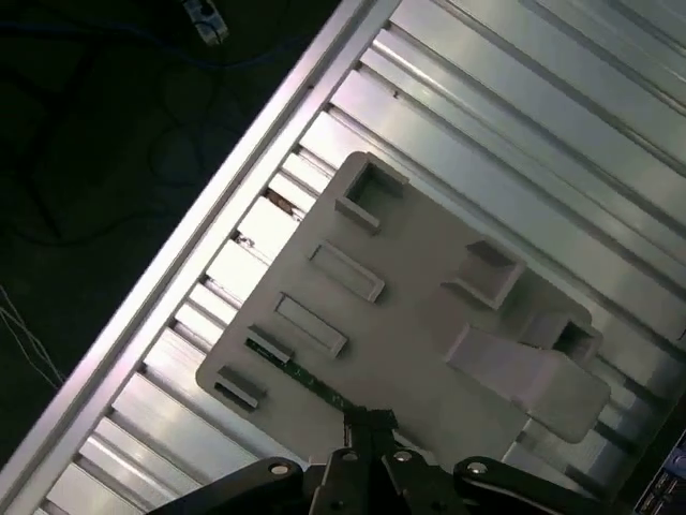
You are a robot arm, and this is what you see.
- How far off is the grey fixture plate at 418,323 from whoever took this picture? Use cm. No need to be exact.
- Roughly 31cm.
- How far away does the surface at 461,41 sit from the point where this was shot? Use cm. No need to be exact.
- Roughly 32cm.
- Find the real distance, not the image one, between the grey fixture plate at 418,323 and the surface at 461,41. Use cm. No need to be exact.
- Roughly 22cm.
